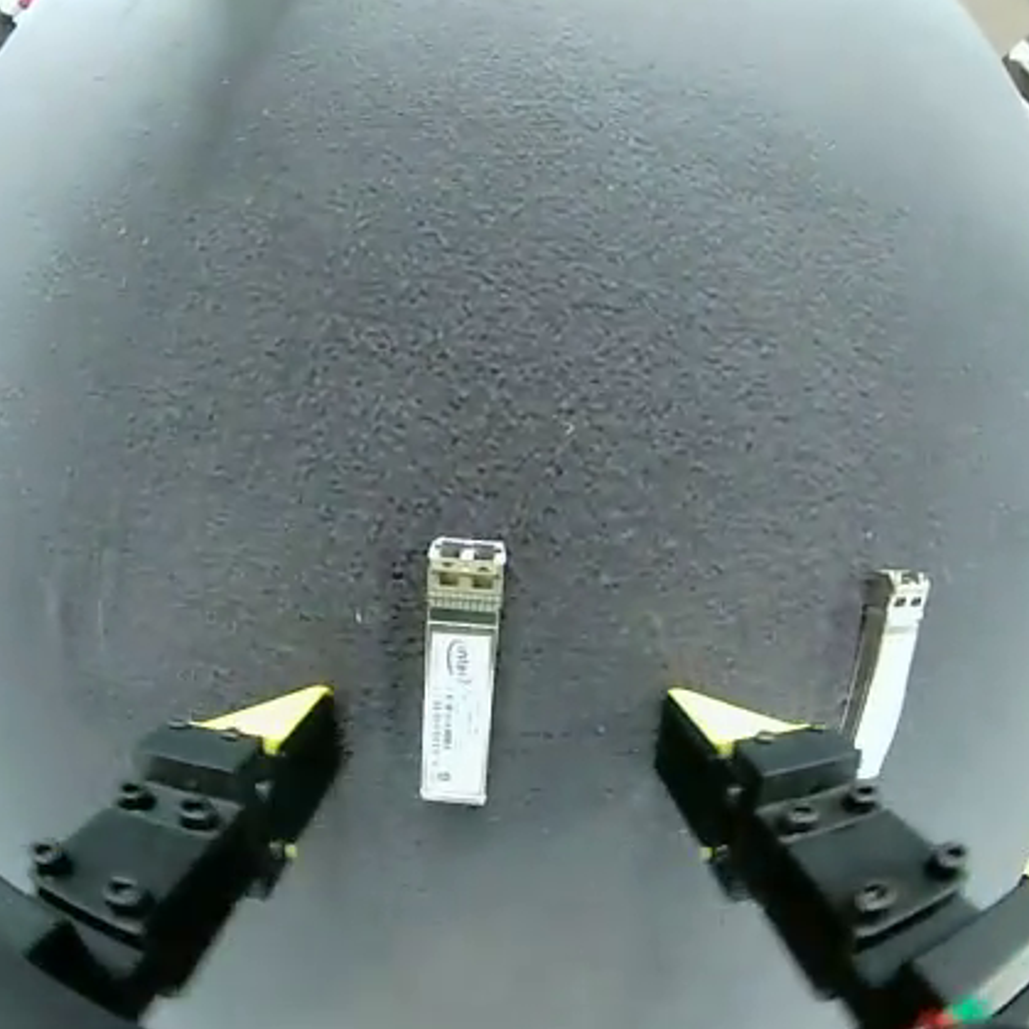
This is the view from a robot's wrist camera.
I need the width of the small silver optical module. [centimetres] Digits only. 1.4
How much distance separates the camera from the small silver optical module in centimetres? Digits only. 9.4
